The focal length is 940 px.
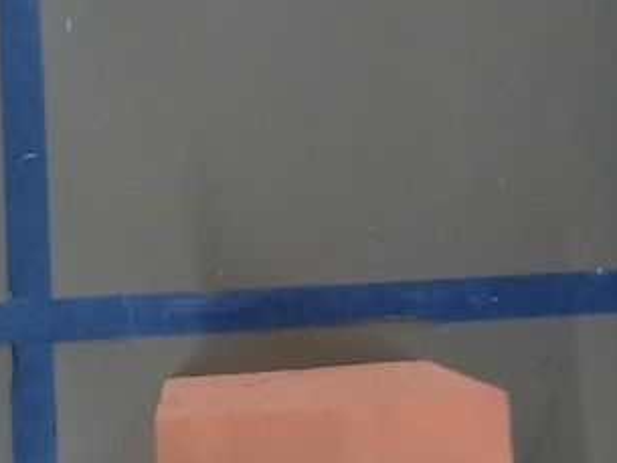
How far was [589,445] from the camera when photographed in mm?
221

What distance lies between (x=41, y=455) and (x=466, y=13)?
0.14 meters

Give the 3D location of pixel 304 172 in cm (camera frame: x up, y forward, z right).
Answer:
(1.3, 21.7, -0.1)

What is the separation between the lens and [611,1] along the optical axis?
227 mm

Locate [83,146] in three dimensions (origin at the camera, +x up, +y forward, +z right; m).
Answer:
(0.019, 0.211, -0.051)

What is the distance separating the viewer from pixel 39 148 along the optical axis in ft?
0.69

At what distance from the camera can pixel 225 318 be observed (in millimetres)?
213

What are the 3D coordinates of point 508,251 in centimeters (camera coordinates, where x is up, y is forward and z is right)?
(-0.5, 22.1, 4.5)

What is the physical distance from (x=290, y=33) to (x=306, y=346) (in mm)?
72

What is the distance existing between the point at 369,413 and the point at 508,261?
0.08 m

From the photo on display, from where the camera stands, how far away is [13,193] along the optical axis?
0.21 meters

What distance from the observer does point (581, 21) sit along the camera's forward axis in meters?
0.23

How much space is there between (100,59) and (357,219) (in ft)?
0.23

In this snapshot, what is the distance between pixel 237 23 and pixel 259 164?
33 millimetres

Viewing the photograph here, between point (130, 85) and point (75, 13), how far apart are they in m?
0.02

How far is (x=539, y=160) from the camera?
22.3 cm

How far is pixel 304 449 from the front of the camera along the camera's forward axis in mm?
155

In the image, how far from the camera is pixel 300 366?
0.21 meters
